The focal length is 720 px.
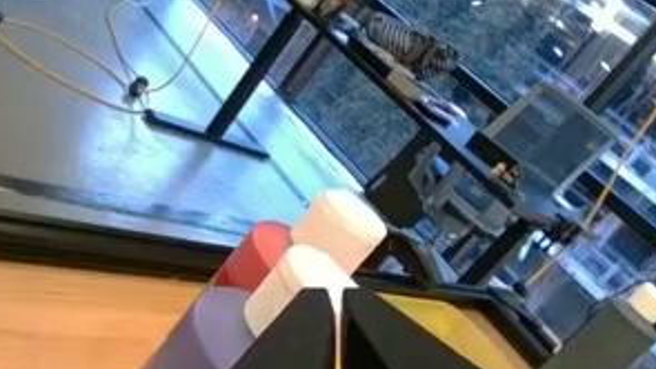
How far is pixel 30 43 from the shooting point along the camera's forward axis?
110.65 inches

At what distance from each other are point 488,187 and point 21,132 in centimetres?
145.2

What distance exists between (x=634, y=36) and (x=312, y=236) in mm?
3716

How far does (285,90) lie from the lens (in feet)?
15.12

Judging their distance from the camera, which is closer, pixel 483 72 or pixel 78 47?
pixel 78 47

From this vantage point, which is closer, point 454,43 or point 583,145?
point 583,145

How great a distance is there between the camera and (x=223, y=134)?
3.40 meters

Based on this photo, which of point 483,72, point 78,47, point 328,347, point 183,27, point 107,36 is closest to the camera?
point 328,347

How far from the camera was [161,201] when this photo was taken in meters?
2.51

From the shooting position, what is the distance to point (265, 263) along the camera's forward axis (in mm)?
244

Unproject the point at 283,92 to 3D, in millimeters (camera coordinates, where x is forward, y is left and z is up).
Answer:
(4615, 296, 589)

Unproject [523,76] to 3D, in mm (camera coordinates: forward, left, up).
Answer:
(3893, -1016, 566)

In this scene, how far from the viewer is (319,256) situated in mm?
197

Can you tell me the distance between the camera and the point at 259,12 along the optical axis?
4712mm

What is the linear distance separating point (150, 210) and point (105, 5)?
6.322 ft

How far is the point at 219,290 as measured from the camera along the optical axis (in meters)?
0.20

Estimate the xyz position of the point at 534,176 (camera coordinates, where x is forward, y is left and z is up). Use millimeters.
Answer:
(2673, -738, 27)

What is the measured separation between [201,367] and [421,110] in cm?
214.7

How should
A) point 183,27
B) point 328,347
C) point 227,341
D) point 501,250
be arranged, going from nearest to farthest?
point 328,347 → point 227,341 → point 501,250 → point 183,27

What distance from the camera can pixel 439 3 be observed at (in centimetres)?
424.1

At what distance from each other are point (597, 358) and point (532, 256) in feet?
6.81

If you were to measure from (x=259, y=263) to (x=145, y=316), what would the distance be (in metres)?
0.19

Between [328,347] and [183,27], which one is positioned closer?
[328,347]
